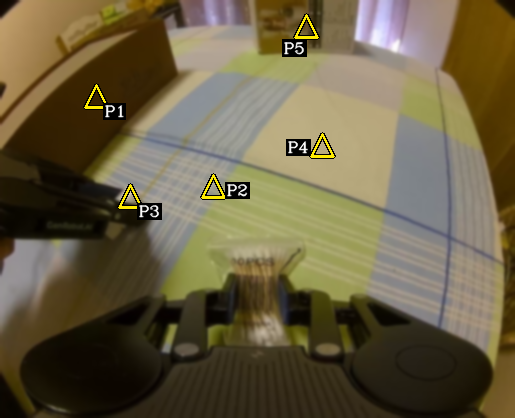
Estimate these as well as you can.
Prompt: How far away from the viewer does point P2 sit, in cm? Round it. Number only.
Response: 22

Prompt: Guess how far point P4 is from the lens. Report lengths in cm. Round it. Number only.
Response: 24

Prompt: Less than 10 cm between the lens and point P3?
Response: nope

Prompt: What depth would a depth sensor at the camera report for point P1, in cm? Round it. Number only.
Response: 23

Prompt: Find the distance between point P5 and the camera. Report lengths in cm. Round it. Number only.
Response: 31

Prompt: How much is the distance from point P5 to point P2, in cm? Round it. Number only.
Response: 35

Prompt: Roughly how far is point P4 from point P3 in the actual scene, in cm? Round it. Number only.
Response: 20

